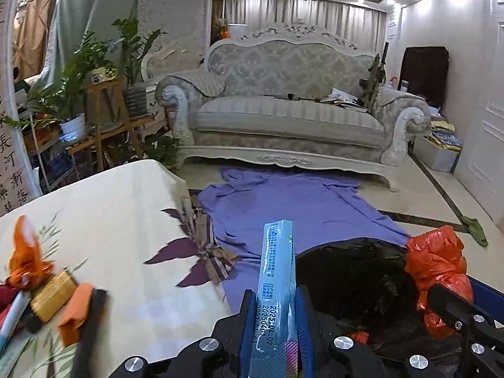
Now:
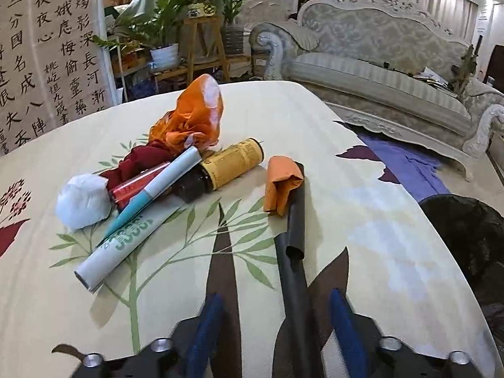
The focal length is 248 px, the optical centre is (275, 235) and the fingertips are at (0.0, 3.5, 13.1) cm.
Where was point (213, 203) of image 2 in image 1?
[47, 334]
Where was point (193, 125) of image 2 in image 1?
[24, 264]
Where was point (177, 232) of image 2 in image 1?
[28, 361]
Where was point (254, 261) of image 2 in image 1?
out of view
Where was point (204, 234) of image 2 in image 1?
[42, 363]
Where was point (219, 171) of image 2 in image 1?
[43, 309]
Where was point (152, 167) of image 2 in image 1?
[8, 306]
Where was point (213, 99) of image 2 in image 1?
[30, 239]
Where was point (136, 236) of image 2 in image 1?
[6, 366]
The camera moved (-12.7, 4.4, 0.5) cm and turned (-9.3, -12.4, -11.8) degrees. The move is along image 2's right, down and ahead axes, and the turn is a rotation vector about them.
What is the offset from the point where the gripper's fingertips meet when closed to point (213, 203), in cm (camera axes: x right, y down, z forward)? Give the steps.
In image 1: (47, 334)
Lens distortion: too large to triangulate
Estimated depth ≈ 17.2 cm
Right of the camera = (x - centre x) * depth / focal length = (213 - 275) * 17.2 / 248 = -4.3 cm
Down from the camera = (y - centre y) * depth / focal length = (203 - 235) * 17.2 / 248 = -2.2 cm
Offset = (right, down, depth) - fingertips = (-4.3, -2.2, 17.2) - (0.0, 3.5, 13.1) = (-4.3, -5.7, 4.1) cm
Between the fingers? no
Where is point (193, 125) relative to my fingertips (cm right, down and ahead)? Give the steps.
In image 1: (24, 264)
Lens distortion: too large to triangulate
Estimated depth ≈ 17.1 cm
Right of the camera ≈ -6.3 cm
Down from the camera ≈ -8.5 cm
Offset = (right, down, depth) - fingertips = (-6.3, -8.5, 17.1) - (0.0, 3.5, 13.1) = (-6.3, -12.0, 4.0) cm
Between the fingers? no
